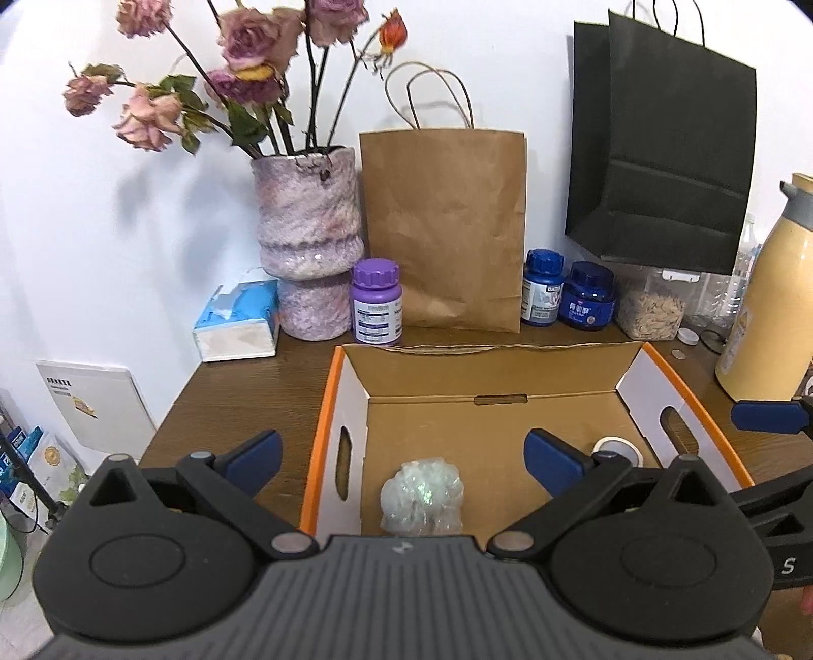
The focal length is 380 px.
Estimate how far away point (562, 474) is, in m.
0.11
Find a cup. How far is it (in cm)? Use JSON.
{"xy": [422, 498], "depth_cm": 23.1}
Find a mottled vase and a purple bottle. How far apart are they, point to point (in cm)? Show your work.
Mottled vase: pixel (308, 254), depth ~ 41.5 cm
Purple bottle: pixel (377, 302), depth ~ 44.4 cm
Offset across the image ~ 9.5 cm
Depth offset = 44.4 - 41.5 = 2.9 cm
Distance = sqrt(offset across the image**2 + depth offset**2) = sqrt(9.5**2 + 2.9**2) = 9.9 cm
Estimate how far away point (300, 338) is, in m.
0.49
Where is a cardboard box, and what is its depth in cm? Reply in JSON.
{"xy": [325, 406], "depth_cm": 27.8}
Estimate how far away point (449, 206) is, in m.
0.43
